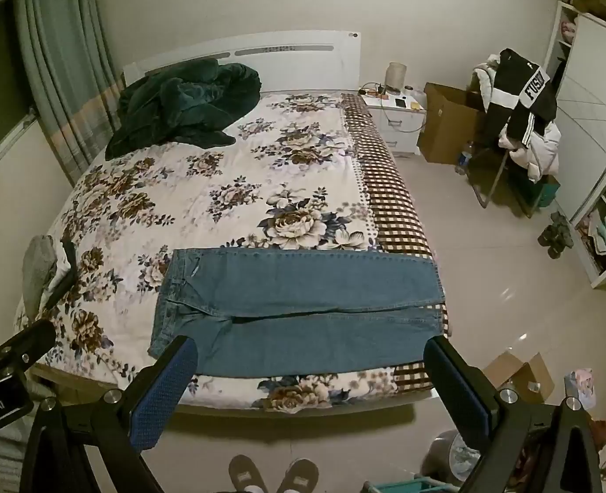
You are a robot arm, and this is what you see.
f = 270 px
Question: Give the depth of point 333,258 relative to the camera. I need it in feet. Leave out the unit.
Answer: 3.2

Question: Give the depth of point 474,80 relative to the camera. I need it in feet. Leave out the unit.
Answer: 5.4

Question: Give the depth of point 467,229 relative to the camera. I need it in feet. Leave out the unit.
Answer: 6.0

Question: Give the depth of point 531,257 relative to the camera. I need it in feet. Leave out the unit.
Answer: 5.4

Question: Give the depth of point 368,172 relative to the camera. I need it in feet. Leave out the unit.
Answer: 4.1

